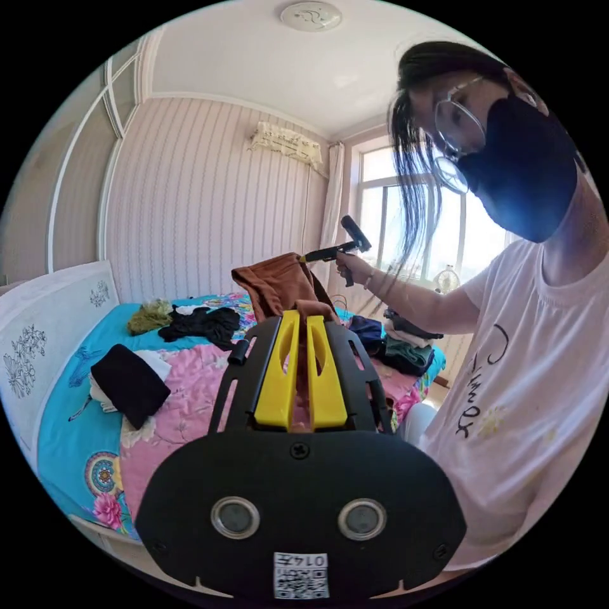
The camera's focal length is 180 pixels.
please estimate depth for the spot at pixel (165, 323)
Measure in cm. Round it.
It's roughly 109 cm from the lens.

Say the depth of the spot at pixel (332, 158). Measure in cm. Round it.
About 228 cm.

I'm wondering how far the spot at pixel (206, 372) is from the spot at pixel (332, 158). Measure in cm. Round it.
It's about 330 cm.

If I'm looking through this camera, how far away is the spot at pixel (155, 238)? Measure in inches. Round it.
Looks like 56 in.

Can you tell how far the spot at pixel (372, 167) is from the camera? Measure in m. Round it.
Maybe 2.21 m.

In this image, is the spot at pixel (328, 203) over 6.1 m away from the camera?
no

